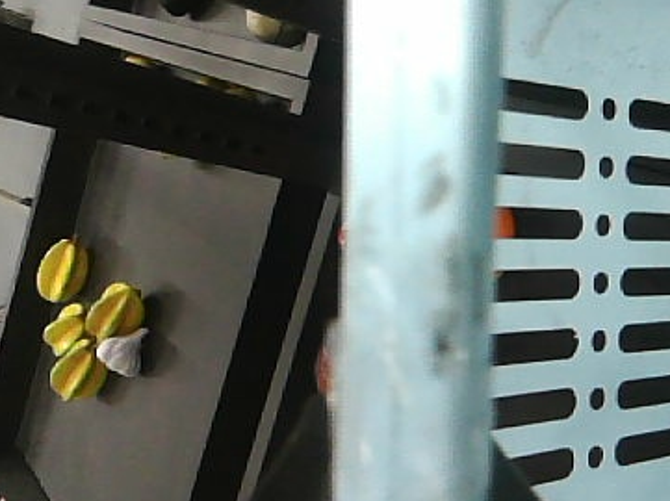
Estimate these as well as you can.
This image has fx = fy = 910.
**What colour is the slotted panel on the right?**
The slotted panel is light blue.

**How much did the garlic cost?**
I can't tell the garlic's price from the photo.

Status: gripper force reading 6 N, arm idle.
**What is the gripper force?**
It's 6 N.

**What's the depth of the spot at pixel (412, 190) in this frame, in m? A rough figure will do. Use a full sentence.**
The scene depth at the spot at pixel (412, 190) is 0.07 m.

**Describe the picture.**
A light blue bar and slotted panel fill the middle and right of the view, while on the left some yellow star fruits and a white garlic bulb sit on a grey surface with dark edges.

